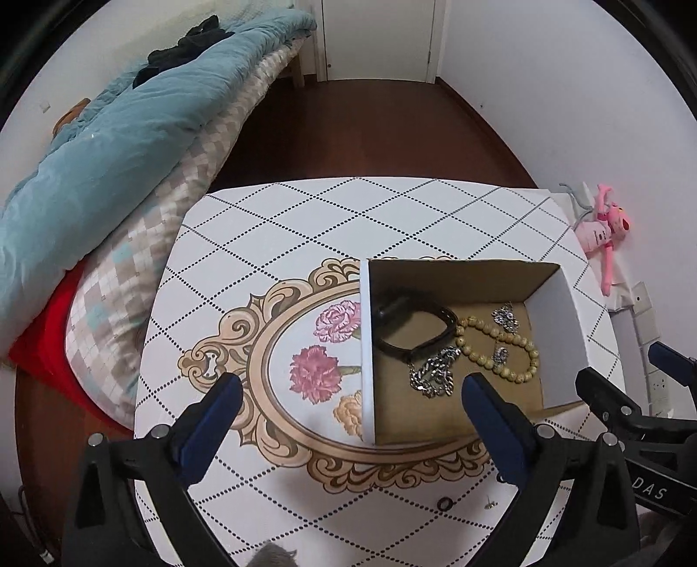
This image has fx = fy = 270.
* **camera-to-spot at [231, 89] distance:** 16.7 in
* **the spot at [400, 436] depth estimate:** 7.5 in
* **farthest of the spot at [192, 413] and the spot at [170, 296]:** The spot at [170, 296]
* **farther-by the spot at [579, 281] vs the spot at [363, 318]:** 3.6 in
* **the spot at [282, 212] observed depth:** 11.8 in
* **dist the spot at [192, 413] to the spot at [400, 436]:** 6.5 in
